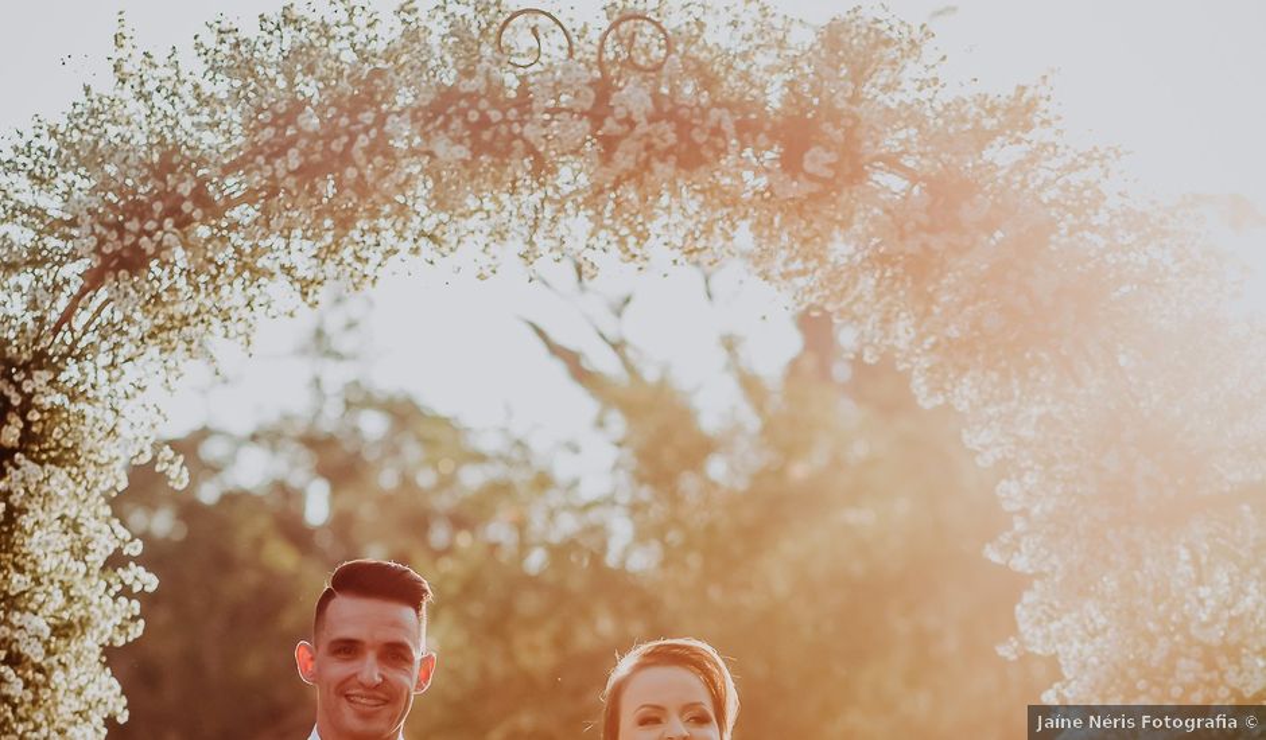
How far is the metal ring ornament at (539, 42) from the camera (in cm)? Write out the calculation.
Edges: (494, 43), (574, 43)
Physical size ≈ 37.4 cm
Size in pixels = 574 - 494 = 80 px
Focal length ≈ 1470 px
Distance = focal length × physical size / size in pixels = 1470 × 37.4 / 80 = 687.2 cm
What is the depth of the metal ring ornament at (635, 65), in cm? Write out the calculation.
Edges: (597, 45), (673, 45)
Physical size ≈ 35.5 cm
Size in pixels = 673 - 597 = 76 px
Distance = focal length × physical size / size in pixels = 1470 × 35.5 / 76 = 686.6 cm
